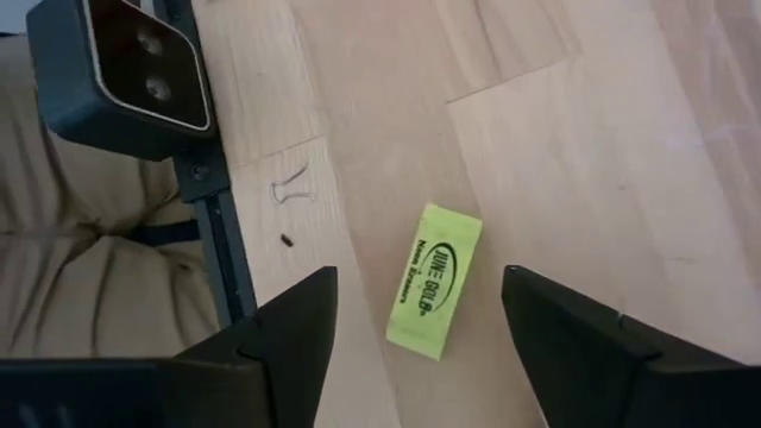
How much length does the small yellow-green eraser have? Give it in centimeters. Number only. 4.8
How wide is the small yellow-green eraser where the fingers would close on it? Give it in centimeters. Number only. 1.9
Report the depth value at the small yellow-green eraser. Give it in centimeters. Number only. 12.6
